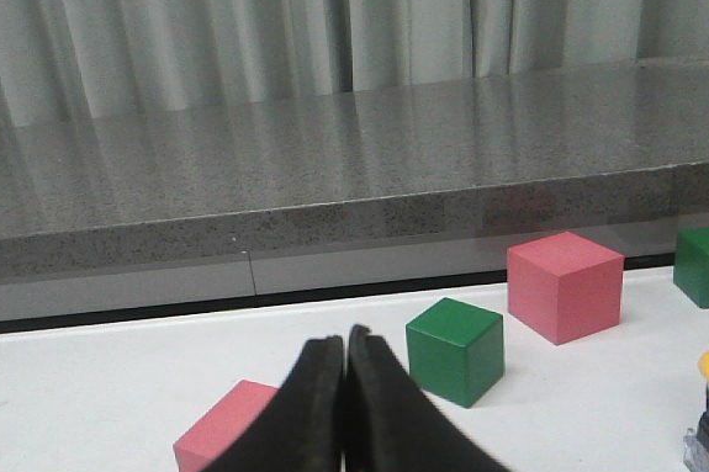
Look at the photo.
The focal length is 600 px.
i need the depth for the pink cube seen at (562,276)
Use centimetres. roughly 43.9 cm
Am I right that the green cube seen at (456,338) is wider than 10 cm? no
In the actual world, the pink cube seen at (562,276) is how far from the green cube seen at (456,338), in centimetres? roughly 10.2 cm
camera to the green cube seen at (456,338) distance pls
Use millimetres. roughly 396 mm
